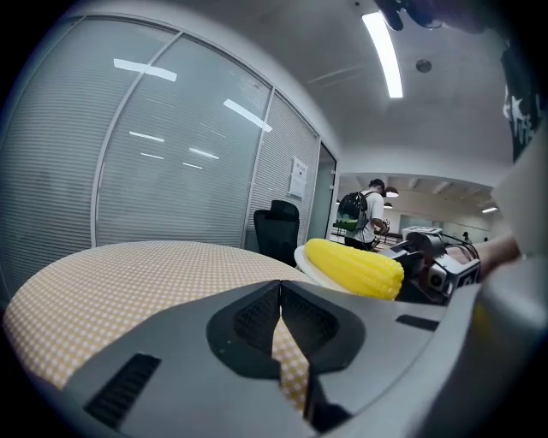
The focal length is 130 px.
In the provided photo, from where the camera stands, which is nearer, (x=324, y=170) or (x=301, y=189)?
(x=301, y=189)

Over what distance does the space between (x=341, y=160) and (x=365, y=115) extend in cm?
123.0

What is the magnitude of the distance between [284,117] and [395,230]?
3.57 meters

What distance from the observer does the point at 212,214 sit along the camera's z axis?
0.89m

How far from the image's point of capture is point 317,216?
243.4 centimetres

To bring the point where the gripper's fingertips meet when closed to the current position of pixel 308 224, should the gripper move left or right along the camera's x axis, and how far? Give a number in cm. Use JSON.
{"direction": "right", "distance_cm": 48.5}

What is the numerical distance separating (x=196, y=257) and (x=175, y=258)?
0.304 feet

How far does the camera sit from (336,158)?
2.40m

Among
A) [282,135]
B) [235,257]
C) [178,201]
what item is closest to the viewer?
[235,257]

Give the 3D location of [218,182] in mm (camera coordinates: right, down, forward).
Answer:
(-417, -266, 883)

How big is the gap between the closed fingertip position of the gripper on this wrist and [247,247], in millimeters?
1102

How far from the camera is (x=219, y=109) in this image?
76.1 cm

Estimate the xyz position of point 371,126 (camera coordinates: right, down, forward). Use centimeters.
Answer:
(205.2, -200.7, 206.0)

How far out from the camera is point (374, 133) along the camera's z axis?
6.666 ft

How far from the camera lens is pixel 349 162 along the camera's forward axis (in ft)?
7.87

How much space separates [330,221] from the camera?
101.42 inches

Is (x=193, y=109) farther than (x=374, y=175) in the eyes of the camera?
No

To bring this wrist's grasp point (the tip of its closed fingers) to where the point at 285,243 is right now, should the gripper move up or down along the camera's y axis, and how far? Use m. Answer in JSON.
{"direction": "down", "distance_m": 0.170}

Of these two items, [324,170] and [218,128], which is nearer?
[218,128]

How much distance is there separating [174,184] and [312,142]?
72.11 inches

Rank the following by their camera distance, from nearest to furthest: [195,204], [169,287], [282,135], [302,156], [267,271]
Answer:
1. [169,287]
2. [267,271]
3. [195,204]
4. [282,135]
5. [302,156]

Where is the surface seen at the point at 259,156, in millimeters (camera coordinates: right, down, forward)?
(-146, -565, 1106)

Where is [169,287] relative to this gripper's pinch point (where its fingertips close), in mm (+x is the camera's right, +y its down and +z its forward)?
(-308, 141, 167)

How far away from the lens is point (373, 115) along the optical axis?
196.3 centimetres

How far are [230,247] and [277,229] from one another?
482mm

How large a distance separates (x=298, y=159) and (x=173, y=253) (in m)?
1.55

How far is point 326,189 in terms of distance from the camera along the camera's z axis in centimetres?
249.9
